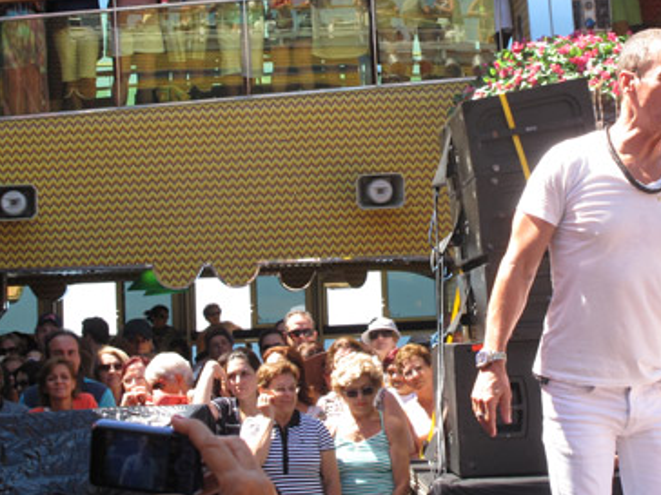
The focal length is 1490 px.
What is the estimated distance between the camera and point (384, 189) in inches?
496

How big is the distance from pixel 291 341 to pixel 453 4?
3.81 metres

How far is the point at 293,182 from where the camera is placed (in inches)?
502

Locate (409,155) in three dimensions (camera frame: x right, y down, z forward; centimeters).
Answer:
(66, -78, 1255)

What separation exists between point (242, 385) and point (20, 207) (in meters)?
5.58

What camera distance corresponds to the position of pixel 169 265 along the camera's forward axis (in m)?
12.7

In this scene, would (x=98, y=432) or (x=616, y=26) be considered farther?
(x=616, y=26)

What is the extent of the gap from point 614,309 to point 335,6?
837cm

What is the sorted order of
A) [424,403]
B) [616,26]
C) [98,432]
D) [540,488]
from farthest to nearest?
[616,26]
[424,403]
[540,488]
[98,432]

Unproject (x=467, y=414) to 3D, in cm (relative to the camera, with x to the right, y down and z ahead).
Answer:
(64, 78, 703)

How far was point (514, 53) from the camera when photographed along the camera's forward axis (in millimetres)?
10255

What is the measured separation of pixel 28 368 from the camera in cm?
971

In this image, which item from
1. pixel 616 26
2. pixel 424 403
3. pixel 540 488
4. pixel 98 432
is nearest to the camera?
pixel 98 432

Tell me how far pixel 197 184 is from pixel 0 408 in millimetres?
5006

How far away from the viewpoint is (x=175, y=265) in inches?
500

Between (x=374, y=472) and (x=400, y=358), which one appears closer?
(x=374, y=472)

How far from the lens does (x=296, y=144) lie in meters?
12.7

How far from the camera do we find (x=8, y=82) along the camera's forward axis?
499 inches

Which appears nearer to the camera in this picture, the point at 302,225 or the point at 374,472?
the point at 374,472

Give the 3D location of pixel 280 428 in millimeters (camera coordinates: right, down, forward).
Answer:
(-225, 823, 6857)

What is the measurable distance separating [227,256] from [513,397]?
599cm

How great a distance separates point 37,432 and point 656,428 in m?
2.67

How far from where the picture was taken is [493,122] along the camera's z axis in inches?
299
